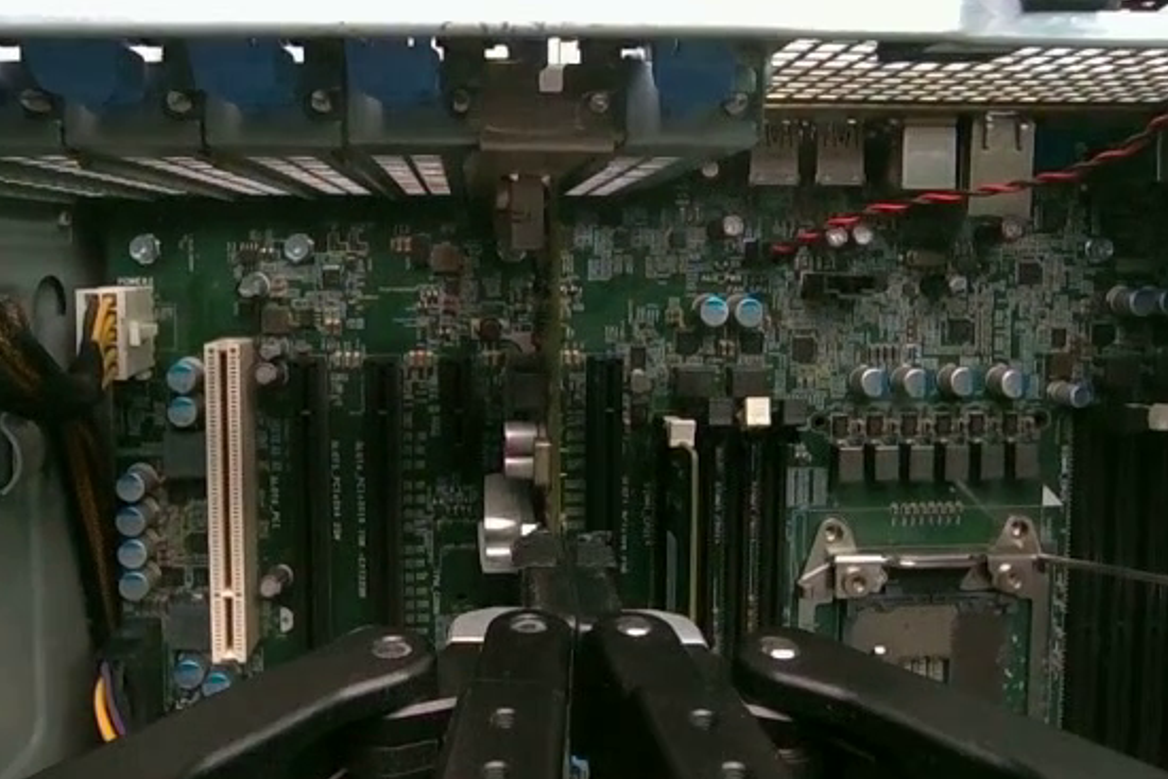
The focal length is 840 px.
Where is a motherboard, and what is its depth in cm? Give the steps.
Location: (812, 431)
Opposite edges: (113, 411), (1075, 425)
Span in pixels = sqrt((1075 - 113)^2 + (425 - 411)^2) = 962 px
Actual span: about 27.6 cm
Distance = focal length * actual span / span in pixels = 840 * 27.6 / 962 = 24.1 cm
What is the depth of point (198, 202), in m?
0.228
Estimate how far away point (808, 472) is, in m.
0.240
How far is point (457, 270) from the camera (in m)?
0.231
